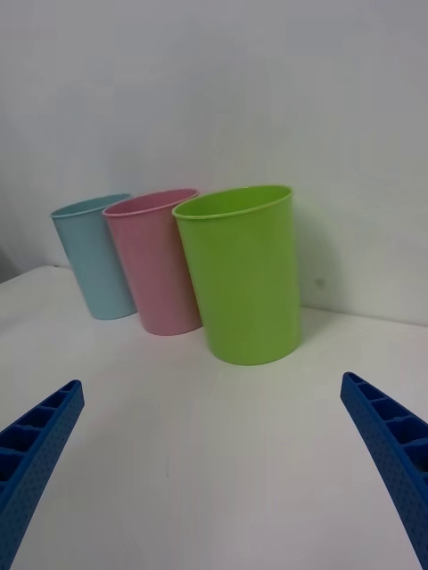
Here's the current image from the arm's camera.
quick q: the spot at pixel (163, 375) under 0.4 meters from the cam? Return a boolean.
false
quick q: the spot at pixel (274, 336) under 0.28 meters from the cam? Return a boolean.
false
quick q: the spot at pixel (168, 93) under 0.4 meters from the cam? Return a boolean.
false
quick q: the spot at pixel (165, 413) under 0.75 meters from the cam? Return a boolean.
true
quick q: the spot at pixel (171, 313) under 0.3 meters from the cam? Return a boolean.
false
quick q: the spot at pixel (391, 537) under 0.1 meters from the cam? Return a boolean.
false
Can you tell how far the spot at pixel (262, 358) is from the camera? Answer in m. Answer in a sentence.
It's 0.498 meters away.
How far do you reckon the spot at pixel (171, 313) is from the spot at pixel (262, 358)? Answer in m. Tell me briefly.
Approximately 0.185 meters.
